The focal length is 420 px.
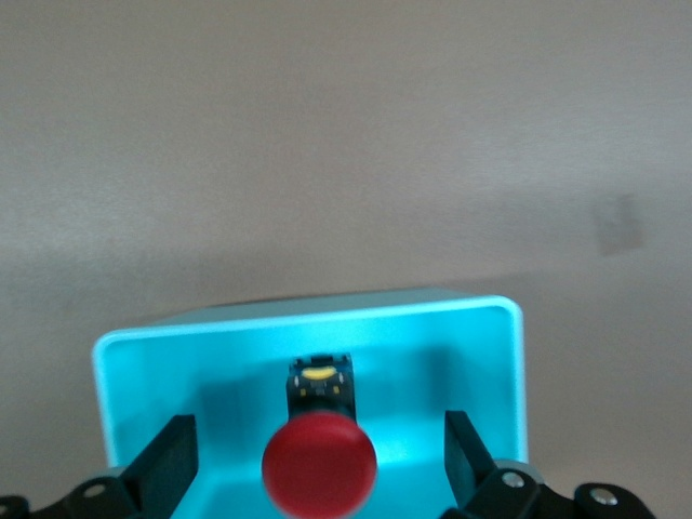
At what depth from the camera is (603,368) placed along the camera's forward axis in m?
0.220

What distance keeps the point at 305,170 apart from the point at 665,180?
0.183m

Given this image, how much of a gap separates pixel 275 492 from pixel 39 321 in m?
0.150

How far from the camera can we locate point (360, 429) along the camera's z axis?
0.448ft

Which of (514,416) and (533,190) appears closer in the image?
(514,416)

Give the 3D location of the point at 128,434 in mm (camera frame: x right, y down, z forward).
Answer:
(-76, 58, 143)

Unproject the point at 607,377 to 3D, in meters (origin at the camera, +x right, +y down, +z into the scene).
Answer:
(0.137, 0.060, 0.220)

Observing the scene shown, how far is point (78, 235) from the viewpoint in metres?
0.198

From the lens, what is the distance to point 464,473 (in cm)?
12.2

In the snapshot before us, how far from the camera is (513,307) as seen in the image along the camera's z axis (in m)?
0.141

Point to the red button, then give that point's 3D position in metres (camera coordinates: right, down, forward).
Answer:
(319, 460), at (-0.009, 0.062, 0.131)

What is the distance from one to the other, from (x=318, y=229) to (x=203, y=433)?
0.379ft

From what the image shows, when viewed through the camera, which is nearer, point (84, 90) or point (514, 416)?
point (514, 416)

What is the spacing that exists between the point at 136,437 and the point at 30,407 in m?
0.098

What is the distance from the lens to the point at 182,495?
13.7cm

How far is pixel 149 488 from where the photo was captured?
0.380ft

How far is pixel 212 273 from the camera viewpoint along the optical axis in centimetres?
20.2
